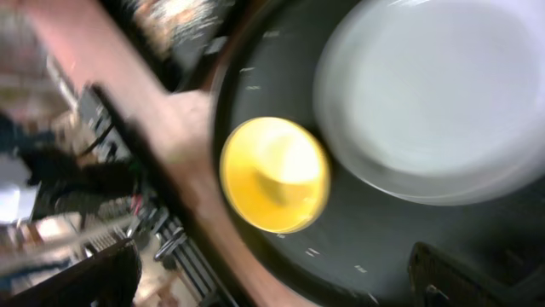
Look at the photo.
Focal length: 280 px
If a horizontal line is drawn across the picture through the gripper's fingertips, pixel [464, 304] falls below it.
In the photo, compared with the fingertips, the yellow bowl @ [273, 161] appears higher.
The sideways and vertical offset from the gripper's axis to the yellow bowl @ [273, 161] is 3 millimeters to the right and 77 millimeters down.
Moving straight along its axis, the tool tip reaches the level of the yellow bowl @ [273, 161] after 227 millimeters.
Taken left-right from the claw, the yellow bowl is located 3 millimeters to the right.
